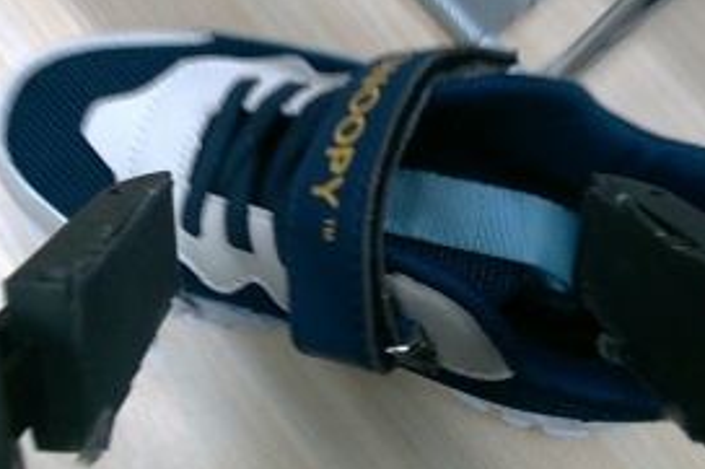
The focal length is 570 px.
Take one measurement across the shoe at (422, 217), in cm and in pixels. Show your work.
True span ≈ 7.1 cm
Opposite edges: (373, 369), (477, 49)
Span in pixels = √((477 - 373)² + (369 - 49)²) = 336 px
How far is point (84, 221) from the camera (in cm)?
7.6
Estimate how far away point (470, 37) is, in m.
0.213
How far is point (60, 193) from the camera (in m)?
0.144
